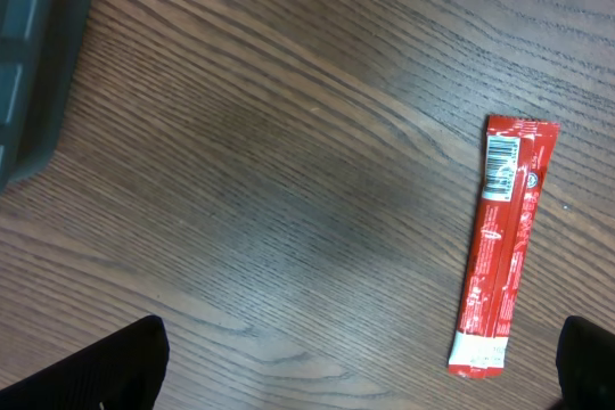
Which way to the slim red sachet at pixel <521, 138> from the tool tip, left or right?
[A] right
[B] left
A
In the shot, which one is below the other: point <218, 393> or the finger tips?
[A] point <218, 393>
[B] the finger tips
A
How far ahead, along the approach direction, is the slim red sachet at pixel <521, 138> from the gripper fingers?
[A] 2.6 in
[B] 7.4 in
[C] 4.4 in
C
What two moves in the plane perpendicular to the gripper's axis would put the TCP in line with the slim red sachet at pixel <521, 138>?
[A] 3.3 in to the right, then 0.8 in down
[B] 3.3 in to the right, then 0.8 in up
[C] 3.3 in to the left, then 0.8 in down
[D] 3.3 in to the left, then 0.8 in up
B
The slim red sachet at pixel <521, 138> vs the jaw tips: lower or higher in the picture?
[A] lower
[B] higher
B
